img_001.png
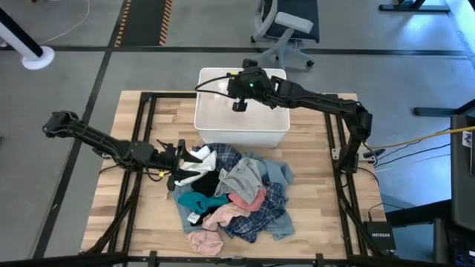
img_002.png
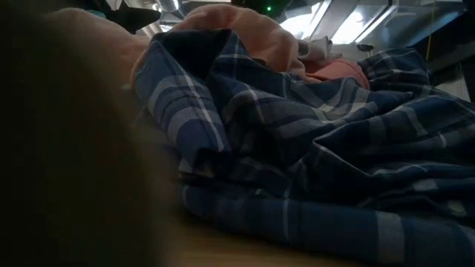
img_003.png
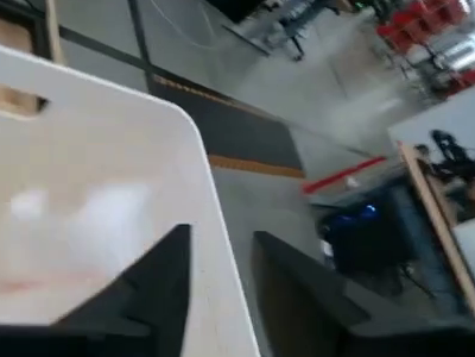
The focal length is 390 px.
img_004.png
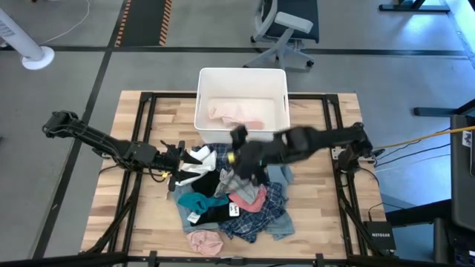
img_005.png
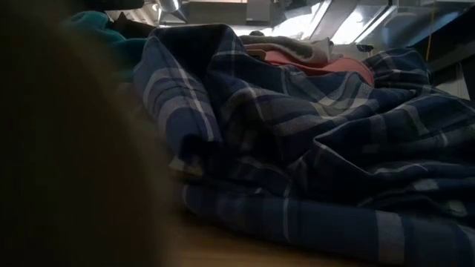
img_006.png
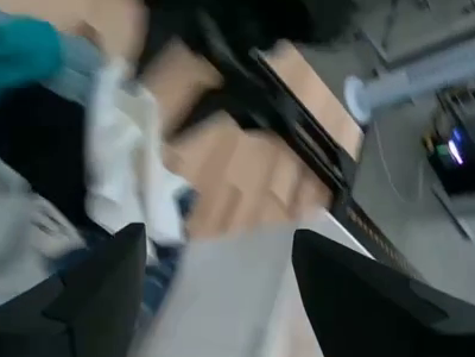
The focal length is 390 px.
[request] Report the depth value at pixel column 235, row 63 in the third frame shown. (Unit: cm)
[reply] 283 centimetres
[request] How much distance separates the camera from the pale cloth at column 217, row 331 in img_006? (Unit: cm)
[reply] 30 centimetres
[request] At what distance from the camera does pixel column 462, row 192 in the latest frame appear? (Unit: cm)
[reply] 310 centimetres
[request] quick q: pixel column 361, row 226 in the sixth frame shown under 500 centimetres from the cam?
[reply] yes
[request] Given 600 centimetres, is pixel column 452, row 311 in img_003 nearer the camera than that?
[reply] yes
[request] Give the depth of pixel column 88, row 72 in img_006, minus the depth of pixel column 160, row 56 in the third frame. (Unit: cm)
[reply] -168 centimetres
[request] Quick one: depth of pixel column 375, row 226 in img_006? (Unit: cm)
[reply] 238 centimetres
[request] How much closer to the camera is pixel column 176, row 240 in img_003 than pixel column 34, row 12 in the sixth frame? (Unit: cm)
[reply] 30 centimetres
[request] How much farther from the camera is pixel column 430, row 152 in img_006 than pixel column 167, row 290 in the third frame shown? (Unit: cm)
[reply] 299 centimetres
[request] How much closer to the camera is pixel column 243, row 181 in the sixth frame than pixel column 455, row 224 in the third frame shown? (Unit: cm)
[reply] 210 centimetres
